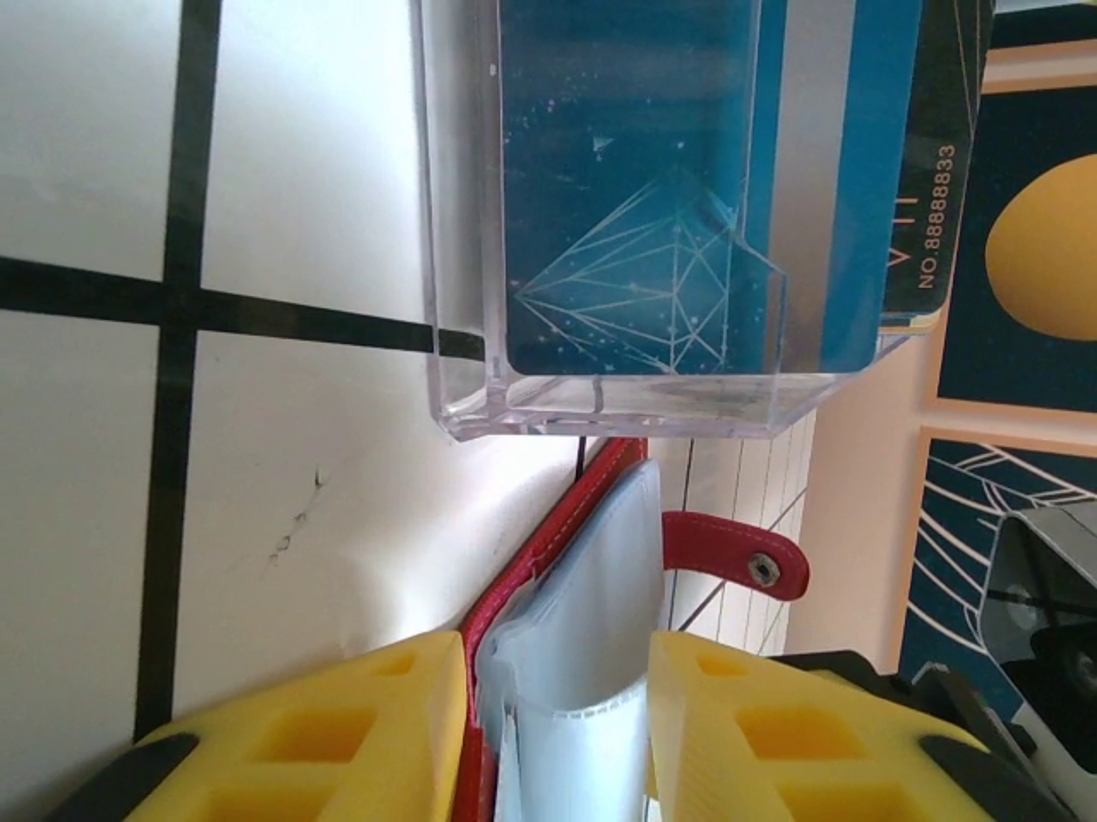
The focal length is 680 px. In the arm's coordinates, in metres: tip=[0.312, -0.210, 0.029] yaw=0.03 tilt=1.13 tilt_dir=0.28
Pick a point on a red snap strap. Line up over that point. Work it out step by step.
Red snap strap: at (729, 552)
Going straight down, the gripper lands at: (417, 622)
Gap right in the image ~ 0.105 m
Gap up in the image ~ -0.027 m (measured parallel to the ground, though from here the point appears above the landing spot)
Image right, in the arm's axes = (cos(yaw), sin(yaw)) = (cos(0.03), sin(0.03)) = (1.000, 0.030)
Image up, in the arm's axes = (-sin(yaw), cos(yaw)) = (-0.030, 1.000)
Move = gap right * image right + gap up * image up = 0.105 * (1.000, 0.030) + (-0.027) * (-0.030, 1.000) = (0.106, -0.024) m
Target = tip + move = (0.312, -0.210) + (0.106, -0.024) = (0.418, -0.234) m
Distance to move = sqrt(0.106**2 + (-0.024)**2) = 0.109 m
Lined up already (within 0.02 m)? 0.109 >= 0.02, so no
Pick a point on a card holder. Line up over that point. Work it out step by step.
Card holder: at (575, 583)
Going straight down, the gripper lands at: (417, 622)
Gap right in the image ~ 0.043 m
Gap up in the image ~ -0.011 m (measured parallel to the ground, though from here the point appears above the landing spot)
Image right, in the arm's axes = (cos(yaw), sin(yaw)) = (cos(0.03), sin(0.03)) = (1.000, 0.030)
Image up, in the arm's axes = (-sin(yaw), cos(yaw)) = (-0.030, 1.000)
Move = gap right * image right + gap up * image up = 0.043 * (1.000, 0.030) + (-0.011) * (-0.030, 1.000) = (0.043, -0.010) m
Target = tip + move = (0.312, -0.210) + (0.043, -0.010) = (0.355, -0.220) m
Distance to move = sqrt(0.043**2 + (-0.010)**2) = 0.044 m
Lined up already (within 0.02 m)? 0.044 >= 0.02, so no
